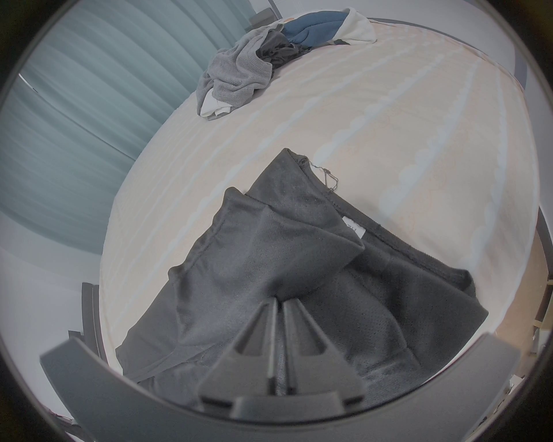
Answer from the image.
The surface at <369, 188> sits 0.11 meters from the camera.
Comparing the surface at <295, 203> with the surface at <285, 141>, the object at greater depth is the surface at <285, 141>.
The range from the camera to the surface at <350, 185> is 0.12 meters.
